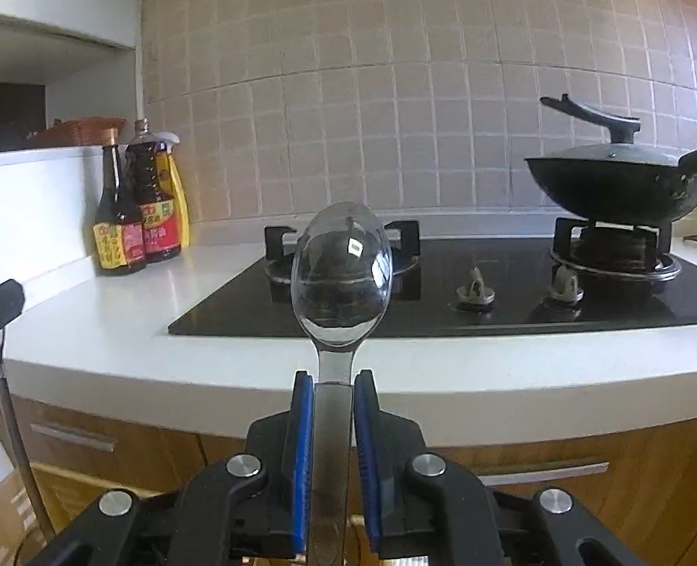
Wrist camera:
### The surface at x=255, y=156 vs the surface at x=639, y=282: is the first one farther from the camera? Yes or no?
Yes

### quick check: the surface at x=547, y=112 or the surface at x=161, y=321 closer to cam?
The surface at x=161, y=321

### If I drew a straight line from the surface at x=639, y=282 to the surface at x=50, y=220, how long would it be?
About 90.3 cm

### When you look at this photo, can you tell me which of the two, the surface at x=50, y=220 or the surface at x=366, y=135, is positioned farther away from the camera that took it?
The surface at x=366, y=135

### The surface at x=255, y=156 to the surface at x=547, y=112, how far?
About 62.0 cm

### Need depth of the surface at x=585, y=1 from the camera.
About 62.7 cm

